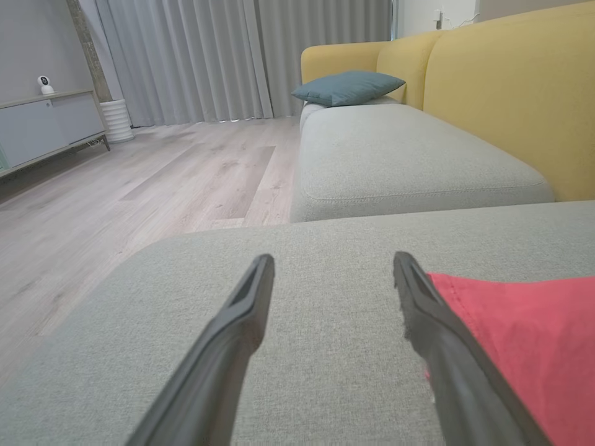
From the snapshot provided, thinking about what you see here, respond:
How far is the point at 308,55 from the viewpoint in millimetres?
2656

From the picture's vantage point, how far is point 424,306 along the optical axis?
0.077 metres

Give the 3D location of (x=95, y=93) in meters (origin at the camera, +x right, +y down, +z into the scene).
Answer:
(-1.691, -1.088, 2.737)

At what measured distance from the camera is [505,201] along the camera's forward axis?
572 millimetres

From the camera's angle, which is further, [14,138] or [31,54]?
[31,54]

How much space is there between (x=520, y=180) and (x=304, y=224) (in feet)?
1.584

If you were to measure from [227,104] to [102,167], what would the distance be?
1.764m

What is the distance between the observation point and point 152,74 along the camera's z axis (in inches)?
142.57

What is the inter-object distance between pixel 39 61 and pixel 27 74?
8.11 inches

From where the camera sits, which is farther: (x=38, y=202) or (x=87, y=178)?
(x=87, y=178)

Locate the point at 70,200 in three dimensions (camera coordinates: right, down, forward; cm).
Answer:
(-124.8, -12.3, 179.3)

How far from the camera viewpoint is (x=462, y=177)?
59.9 centimetres

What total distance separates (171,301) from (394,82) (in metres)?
1.714

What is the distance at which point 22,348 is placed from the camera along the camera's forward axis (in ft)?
2.676

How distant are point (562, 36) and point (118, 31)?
4.113m

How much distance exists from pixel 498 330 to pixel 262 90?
379.1 cm

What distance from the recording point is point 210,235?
1.529 ft

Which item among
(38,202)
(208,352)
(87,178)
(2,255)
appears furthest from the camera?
(87,178)

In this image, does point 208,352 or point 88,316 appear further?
point 88,316

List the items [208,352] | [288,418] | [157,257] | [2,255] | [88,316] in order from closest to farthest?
[208,352] → [288,418] → [88,316] → [157,257] → [2,255]

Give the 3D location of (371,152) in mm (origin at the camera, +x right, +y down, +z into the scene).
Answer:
(183, -173, 736)

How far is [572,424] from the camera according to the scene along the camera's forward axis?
13.0cm

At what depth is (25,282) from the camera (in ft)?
3.606
